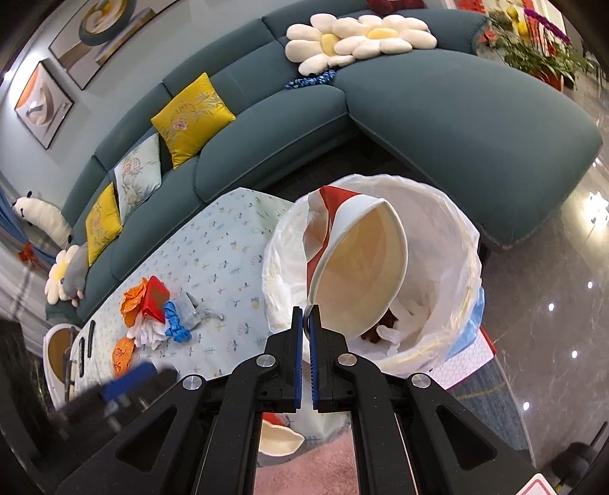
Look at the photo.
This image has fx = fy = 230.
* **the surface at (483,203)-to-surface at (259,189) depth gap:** 598 millimetres.
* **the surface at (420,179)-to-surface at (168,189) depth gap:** 409 millimetres.
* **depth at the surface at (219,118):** 972 millimetres.
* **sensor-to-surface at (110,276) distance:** 971 millimetres.
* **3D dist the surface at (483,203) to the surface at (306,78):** 941 millimetres.
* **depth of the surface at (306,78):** 859 millimetres.
